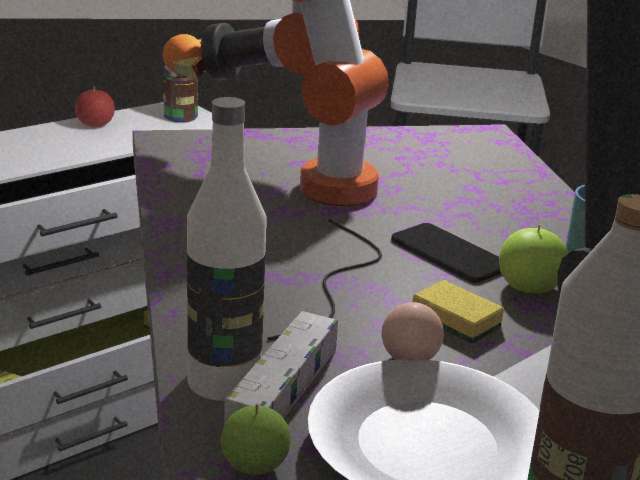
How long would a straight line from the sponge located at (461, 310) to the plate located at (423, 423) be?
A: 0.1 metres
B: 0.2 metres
B: 0.2 metres

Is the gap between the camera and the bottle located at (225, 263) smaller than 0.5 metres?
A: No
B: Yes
A: No

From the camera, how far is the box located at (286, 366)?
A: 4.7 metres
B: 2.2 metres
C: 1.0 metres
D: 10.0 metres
C: 1.0 metres

